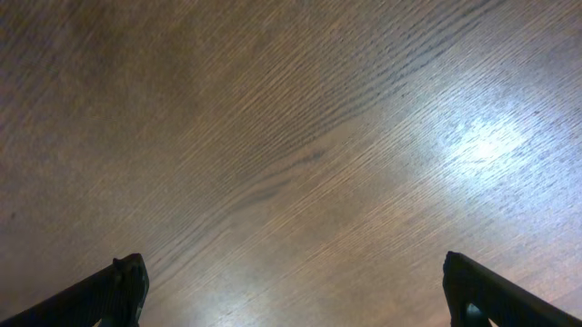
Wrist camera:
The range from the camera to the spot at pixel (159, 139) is 23 cm.
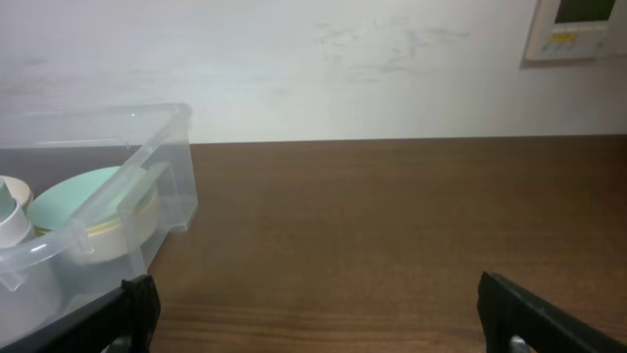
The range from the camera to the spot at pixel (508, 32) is 51 cm.
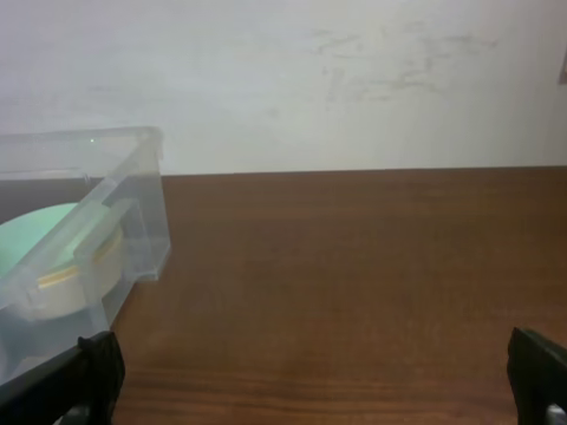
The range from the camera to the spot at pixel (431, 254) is 40 cm.
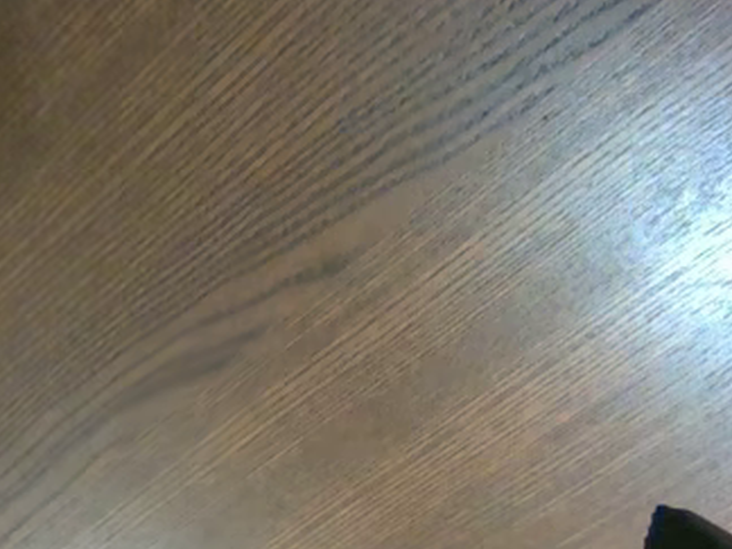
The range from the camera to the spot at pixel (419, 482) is 27 cm.
